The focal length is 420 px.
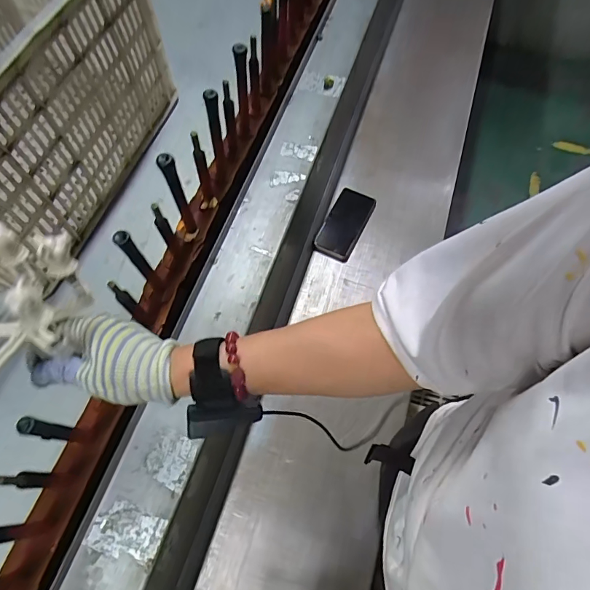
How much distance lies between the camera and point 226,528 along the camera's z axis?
644 mm

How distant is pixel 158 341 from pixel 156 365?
0.128 feet

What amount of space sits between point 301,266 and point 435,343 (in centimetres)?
54.6

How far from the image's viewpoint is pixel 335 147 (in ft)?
2.98

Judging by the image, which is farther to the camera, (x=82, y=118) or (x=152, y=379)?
(x=82, y=118)

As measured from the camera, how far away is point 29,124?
48.6 cm

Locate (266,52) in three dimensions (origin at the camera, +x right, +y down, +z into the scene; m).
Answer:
(-0.047, -0.403, 0.704)

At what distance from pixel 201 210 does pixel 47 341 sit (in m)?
0.35

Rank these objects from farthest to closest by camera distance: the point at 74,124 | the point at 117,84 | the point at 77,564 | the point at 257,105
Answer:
the point at 257,105 > the point at 117,84 > the point at 74,124 > the point at 77,564

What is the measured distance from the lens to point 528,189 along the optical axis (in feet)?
5.34

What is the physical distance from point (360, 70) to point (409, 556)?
0.86 m

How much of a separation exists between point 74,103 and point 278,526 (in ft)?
2.17

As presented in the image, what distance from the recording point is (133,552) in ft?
1.58

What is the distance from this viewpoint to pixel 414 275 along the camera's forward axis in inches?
13.39

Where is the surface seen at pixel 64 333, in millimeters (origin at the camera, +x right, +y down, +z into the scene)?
(-209, 35, 384)

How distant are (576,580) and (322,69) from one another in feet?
2.73

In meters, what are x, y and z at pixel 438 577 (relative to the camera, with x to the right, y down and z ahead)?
(0.094, 0.184, 0.277)

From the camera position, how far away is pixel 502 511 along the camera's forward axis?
0.21 m

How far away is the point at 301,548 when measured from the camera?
643mm

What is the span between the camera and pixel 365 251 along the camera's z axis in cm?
84.5

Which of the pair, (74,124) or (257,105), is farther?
(257,105)

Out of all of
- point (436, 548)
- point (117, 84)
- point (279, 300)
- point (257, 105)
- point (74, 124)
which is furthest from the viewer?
point (279, 300)
